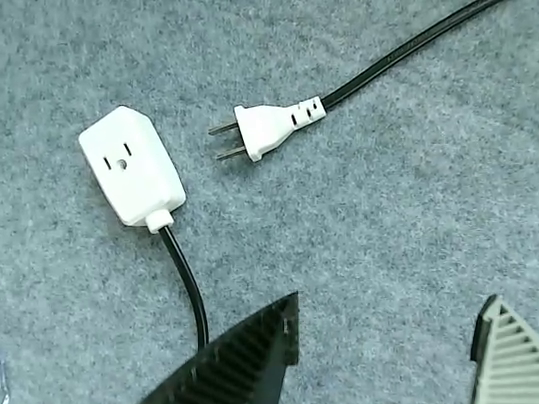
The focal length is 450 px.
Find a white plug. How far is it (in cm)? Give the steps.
Location: (125, 152)
Endpoints: (106, 115), (162, 226)
Span in pixels = √((162 − 106)² + (226 − 115)²) = 124 px
Real span ≈ 5.3 cm
Depth = focal length × real span ÷ span in pixels = 450 × 5.3 ÷ 124 = 19.2 cm
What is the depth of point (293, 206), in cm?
19.6
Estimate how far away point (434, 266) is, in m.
0.187
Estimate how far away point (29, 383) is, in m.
0.220
